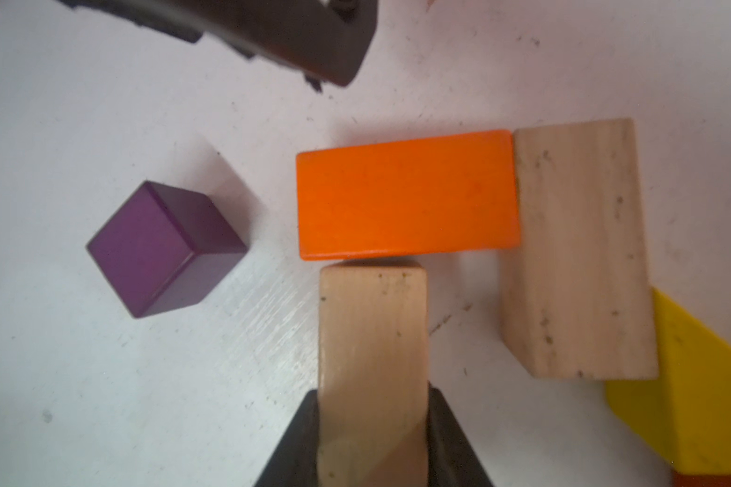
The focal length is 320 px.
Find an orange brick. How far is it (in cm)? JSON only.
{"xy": [408, 197], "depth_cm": 8.6}
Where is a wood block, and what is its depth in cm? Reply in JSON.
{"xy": [577, 324], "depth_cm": 7.9}
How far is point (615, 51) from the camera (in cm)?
10.8
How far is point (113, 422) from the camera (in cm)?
12.4
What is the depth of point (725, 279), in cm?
10.0
